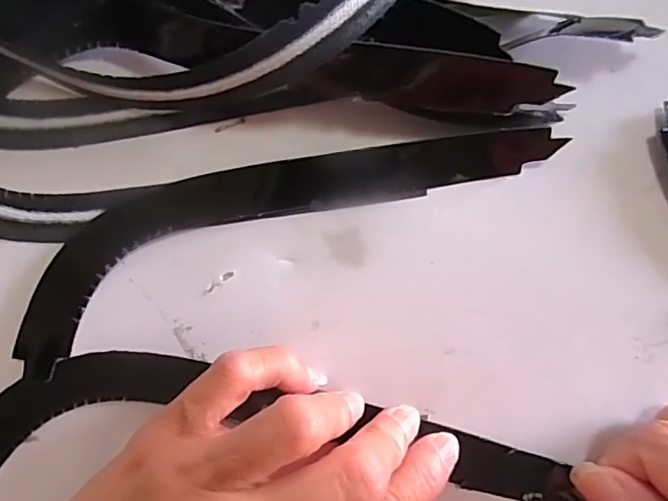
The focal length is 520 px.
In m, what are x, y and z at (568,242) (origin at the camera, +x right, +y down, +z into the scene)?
(0.088, -0.003, 0.195)

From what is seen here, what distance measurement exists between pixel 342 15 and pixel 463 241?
0.090 m

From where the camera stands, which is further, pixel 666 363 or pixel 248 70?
pixel 666 363

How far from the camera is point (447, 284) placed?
0.627 ft

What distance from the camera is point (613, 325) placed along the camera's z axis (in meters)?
0.193

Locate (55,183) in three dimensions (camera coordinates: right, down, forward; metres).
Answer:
(-0.102, -0.025, 0.187)

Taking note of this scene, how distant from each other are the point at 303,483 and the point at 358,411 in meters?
0.049

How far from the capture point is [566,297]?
194 mm

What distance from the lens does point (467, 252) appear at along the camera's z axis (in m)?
0.192

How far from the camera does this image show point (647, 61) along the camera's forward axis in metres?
0.198

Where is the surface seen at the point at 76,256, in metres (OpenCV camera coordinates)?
(-0.093, 0.002, 0.185)

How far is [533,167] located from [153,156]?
0.465 feet

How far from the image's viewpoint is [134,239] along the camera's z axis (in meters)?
0.186

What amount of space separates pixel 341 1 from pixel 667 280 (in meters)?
0.154

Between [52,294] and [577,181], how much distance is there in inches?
7.80

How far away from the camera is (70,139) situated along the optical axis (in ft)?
0.616

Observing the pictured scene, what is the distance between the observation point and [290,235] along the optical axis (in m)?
0.191

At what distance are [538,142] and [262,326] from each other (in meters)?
0.120

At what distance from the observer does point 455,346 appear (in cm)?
19.0

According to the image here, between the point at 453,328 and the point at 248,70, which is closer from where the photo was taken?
the point at 248,70
